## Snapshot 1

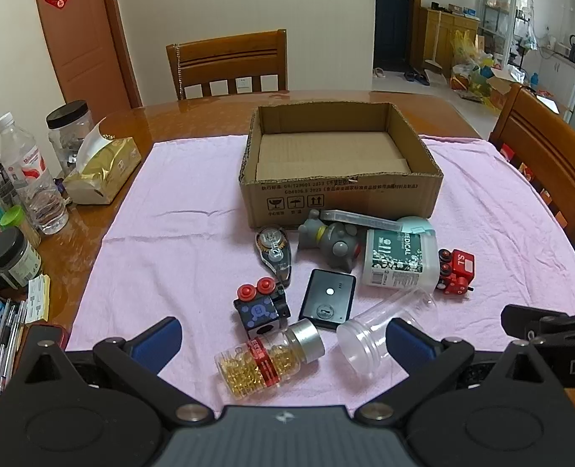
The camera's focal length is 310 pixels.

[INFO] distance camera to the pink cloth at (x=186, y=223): 42.0 cm
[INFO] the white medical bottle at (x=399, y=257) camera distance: 31.2 cm
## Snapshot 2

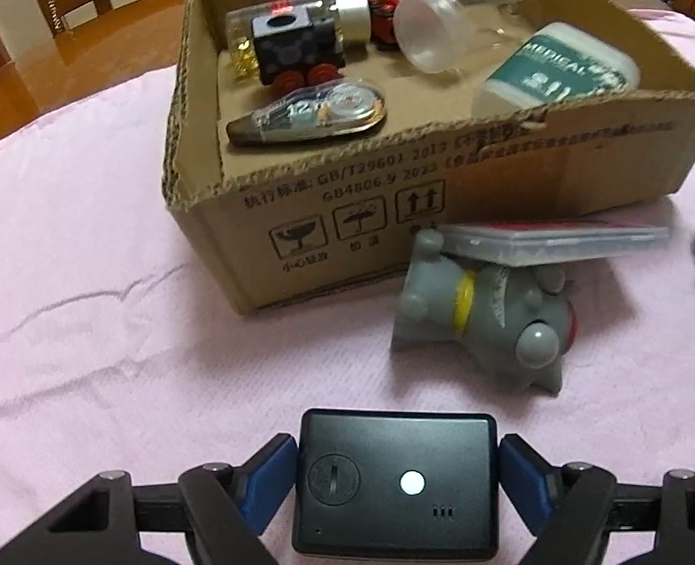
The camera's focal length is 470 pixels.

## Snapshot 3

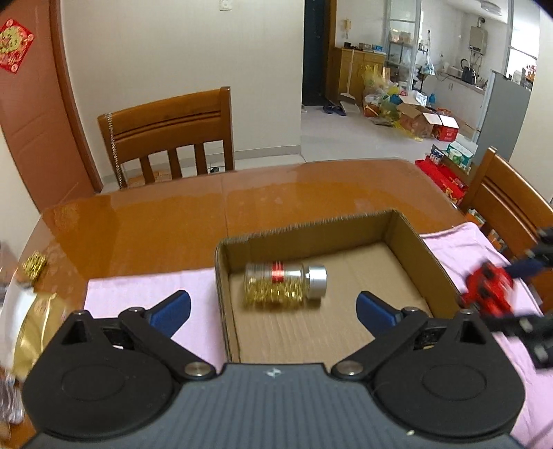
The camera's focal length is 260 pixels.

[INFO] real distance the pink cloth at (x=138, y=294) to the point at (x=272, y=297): 18.9 cm
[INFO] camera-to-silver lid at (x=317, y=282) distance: 27.7 cm
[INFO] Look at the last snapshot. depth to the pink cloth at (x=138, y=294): 31.4 cm
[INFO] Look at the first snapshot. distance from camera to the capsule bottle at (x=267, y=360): 24.1 cm
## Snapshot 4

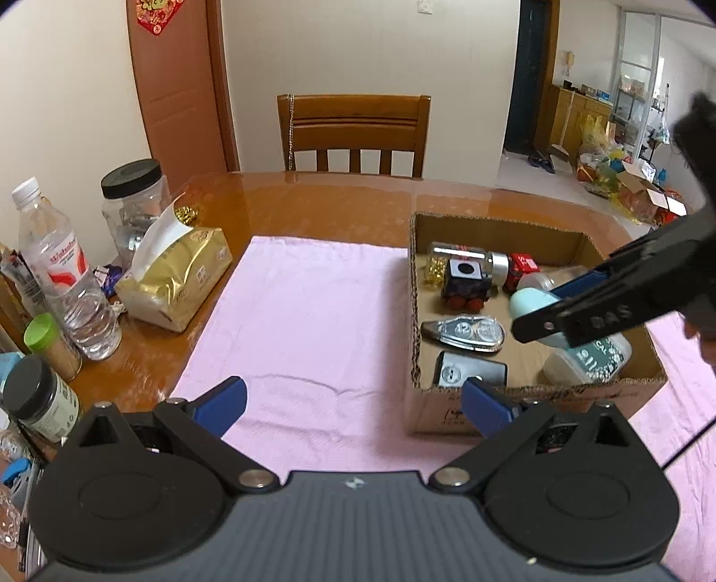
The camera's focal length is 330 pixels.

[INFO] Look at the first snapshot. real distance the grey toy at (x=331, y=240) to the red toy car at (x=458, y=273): 15.0 cm
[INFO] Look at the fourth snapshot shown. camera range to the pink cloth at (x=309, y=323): 35.2 cm
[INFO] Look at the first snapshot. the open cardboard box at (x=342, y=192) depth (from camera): 36.6 cm
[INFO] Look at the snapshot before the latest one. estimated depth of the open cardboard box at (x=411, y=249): 31.1 cm
